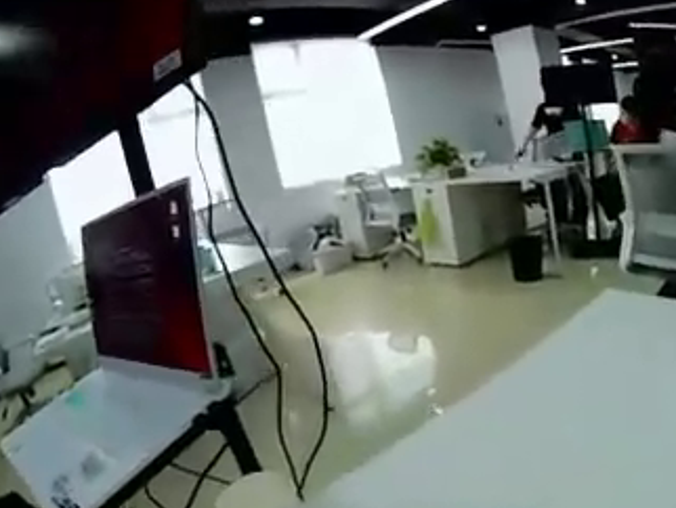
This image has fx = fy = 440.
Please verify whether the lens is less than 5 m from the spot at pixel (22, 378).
Yes.
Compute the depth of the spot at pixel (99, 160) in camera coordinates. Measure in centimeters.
367.0 cm.
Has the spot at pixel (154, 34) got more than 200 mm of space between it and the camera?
Yes.
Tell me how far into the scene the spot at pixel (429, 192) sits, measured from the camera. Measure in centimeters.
370.7 cm.
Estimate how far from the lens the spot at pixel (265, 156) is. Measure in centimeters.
473.0 cm.
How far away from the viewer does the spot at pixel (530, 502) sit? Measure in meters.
0.339 m.
